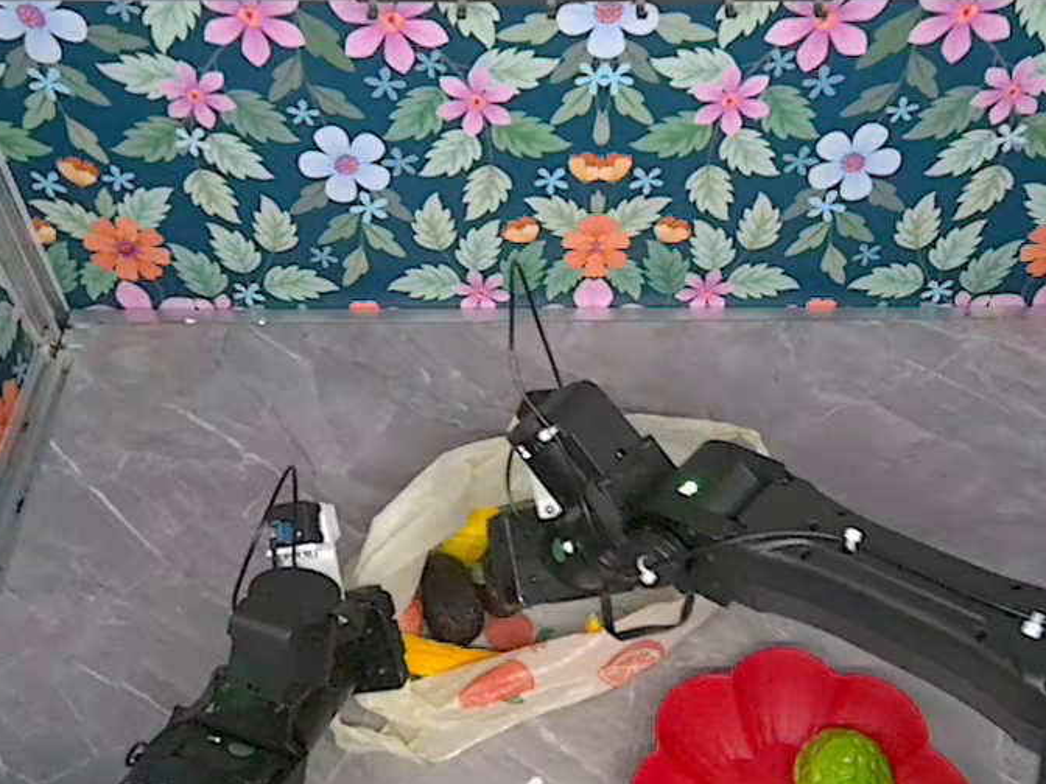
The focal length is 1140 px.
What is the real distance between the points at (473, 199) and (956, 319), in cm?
54.6
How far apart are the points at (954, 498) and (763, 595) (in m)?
0.56
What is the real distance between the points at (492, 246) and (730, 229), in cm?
24.9
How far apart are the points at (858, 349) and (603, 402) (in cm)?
61.8
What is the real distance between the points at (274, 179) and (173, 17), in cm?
18.7
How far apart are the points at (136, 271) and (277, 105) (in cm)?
27.6
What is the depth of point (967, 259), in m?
1.22
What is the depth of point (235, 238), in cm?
118.7
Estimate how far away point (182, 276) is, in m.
1.23
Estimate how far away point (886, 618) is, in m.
0.55
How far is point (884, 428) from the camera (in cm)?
114.4
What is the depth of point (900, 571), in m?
0.56
